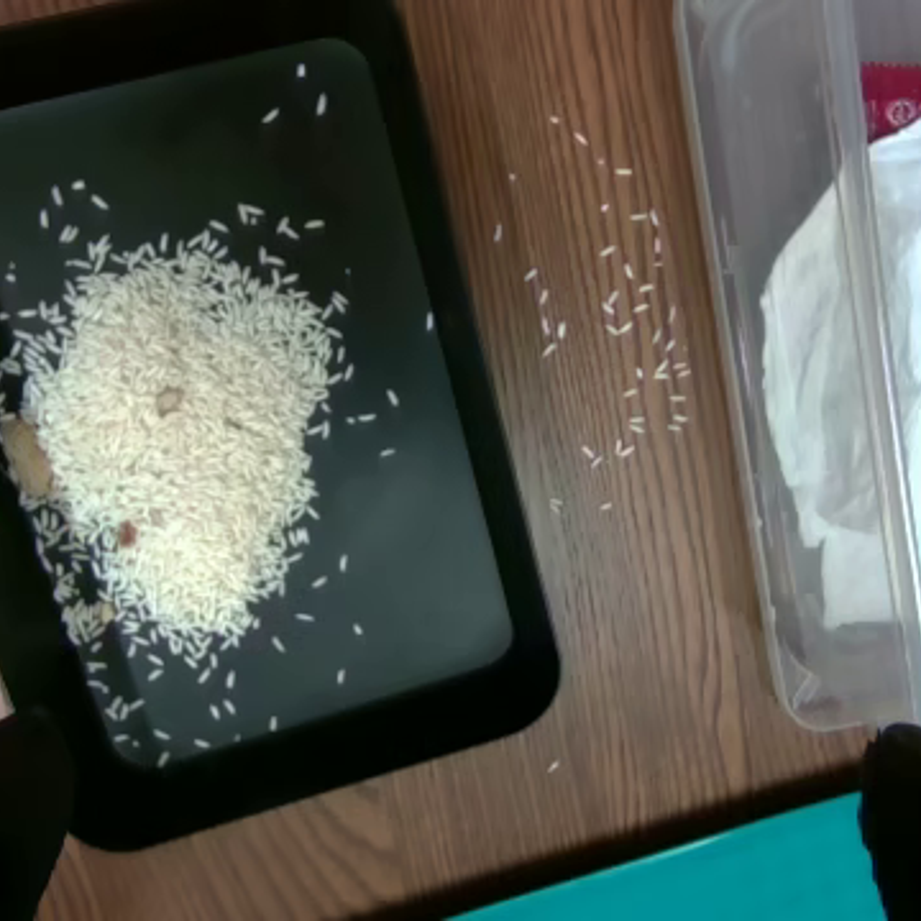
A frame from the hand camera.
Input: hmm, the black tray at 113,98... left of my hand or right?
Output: I'd say left.
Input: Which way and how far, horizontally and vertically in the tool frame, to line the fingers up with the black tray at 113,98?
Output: The in-plane displacement from the gripper axis to the black tray at 113,98 amounts to 4.9 inches to the left and 2.4 inches up.
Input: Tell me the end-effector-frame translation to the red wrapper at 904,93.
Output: The red wrapper at 904,93 is 6.0 inches to the right, 2.4 inches up and 9.7 inches forward.
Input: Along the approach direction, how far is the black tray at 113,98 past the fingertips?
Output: 9.6 inches in the pointing direction.
